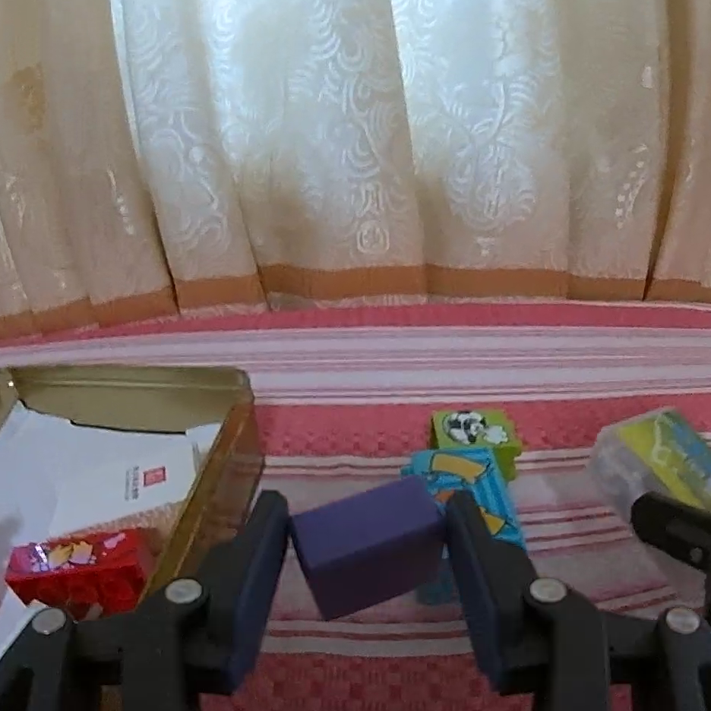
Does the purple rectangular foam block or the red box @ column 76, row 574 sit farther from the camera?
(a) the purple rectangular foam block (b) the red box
b
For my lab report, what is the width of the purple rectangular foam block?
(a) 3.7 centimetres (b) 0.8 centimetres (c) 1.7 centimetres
a
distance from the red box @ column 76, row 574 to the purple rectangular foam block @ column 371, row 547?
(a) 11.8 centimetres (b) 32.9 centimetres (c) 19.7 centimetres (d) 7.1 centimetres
a
